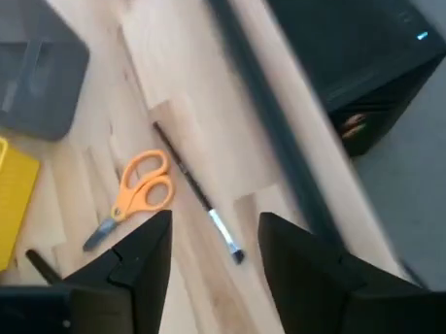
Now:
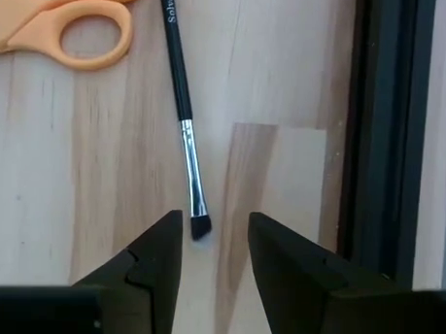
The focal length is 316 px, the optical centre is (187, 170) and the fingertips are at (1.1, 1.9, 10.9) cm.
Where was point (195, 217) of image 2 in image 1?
[233, 253]
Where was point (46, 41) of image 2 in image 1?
[141, 204]
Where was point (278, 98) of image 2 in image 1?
[247, 179]
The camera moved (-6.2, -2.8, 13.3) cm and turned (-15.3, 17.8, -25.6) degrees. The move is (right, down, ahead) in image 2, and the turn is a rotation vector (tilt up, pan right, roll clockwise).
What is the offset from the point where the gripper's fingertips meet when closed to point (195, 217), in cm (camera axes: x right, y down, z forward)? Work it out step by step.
Match in image 1: (233, 253)
Lens distortion: small
With the camera's turn undone = (233, 253) rotated by (15.3, -17.8, 25.6) degrees = (115, 159)
Shift in x = 115 - 195 = -80 px
Pixels from centre = 115 - 187 = -72 px
Depth = (focal length * move right - pixels from centre * move ahead) / shift = (316 * (-6.2) - (-72) * 13.3) / (-80) = (-1959.2 - (-957.6)) / (-80) = -1001.6 / (-80) = 12.5 cm
Right of the camera = (x - centre x) * depth / focal length = (195 - 187) * 12.5 / 316 = 0.3 cm
Down from the camera = (y - centre y) * depth / focal length = (217 - 170) * 12.5 / 316 = 1.9 cm
Offset = (right, down, depth) - fingertips = (0.3, 1.9, 12.5) - (1.1, 1.9, 10.9) = (-0.8, 0.0, 1.6) cm
Between the fingers? maybe
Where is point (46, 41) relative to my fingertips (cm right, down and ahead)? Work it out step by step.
Match in image 1: (141, 204)
Lens distortion: small, but the point shifts too little to triangulate reliably
Depth ≈ 13.2 cm
Right of the camera = (x - centre x) * depth / focal length = (46 - 187) * 13.2 / 316 = -5.9 cm
Down from the camera = (y - centre y) * depth / focal length = (41 - 170) * 13.2 / 316 = -5.4 cm
Offset = (right, down, depth) - fingertips = (-5.9, -5.4, 13.2) - (1.1, 1.9, 10.9) = (-7.0, -7.3, 2.3) cm
Between the fingers? no
